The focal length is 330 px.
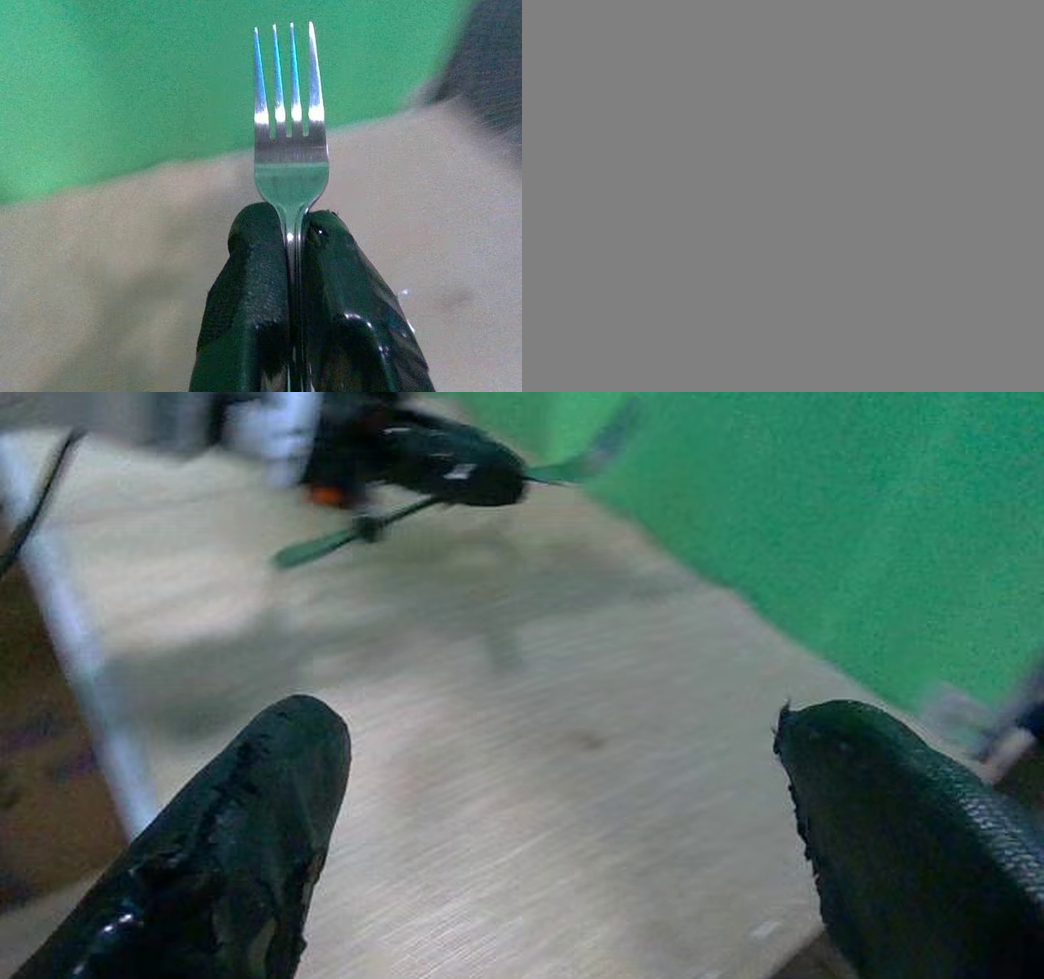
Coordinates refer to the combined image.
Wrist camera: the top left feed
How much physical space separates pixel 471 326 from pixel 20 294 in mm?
257

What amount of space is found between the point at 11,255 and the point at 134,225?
0.079m

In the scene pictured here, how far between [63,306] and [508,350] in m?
0.241

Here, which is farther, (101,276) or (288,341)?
(101,276)

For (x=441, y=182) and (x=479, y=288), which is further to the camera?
(x=441, y=182)

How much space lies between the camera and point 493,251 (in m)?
0.204

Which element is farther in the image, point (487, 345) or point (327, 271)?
point (487, 345)

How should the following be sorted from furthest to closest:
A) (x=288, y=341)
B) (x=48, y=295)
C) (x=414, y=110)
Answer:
(x=414, y=110), (x=48, y=295), (x=288, y=341)

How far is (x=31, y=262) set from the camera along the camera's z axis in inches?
8.31

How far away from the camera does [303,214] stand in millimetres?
94

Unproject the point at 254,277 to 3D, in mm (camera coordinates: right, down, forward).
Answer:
(-2, 16, 65)

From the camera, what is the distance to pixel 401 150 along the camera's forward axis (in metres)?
0.268

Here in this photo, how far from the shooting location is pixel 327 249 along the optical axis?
0.072 metres

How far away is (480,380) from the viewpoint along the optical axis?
0.513 ft

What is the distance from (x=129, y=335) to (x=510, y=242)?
23.6 centimetres

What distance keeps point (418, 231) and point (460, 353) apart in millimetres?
75

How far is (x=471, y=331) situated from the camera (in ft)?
0.563

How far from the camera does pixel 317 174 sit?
0.104 meters

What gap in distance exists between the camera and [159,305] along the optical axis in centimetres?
19.1

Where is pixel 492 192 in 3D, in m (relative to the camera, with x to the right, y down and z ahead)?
(0.166, -0.002, 0.239)

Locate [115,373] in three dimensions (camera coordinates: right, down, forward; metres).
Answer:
(-0.076, 0.091, 0.168)

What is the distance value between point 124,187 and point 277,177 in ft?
0.577

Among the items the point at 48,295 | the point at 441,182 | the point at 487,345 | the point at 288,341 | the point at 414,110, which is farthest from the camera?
the point at 414,110
